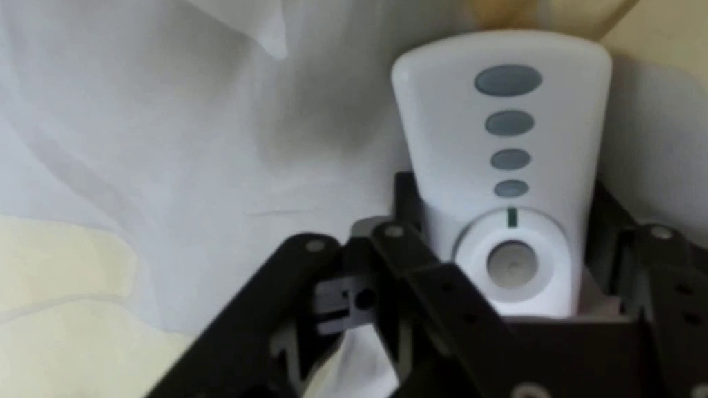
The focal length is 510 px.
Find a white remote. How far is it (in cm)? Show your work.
Position in the image: (507, 173)
Edges: (409, 156), (594, 183)
Span in the image = √((594 - 409)² + (183 - 156)²) = 187 px
Physical span ≈ 5.1 cm
Depth = focal length × physical span / span in the image = 510 × 5.1 / 187 = 13.9 cm
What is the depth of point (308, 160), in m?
0.159
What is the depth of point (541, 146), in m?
0.132
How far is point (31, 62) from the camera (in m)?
0.154
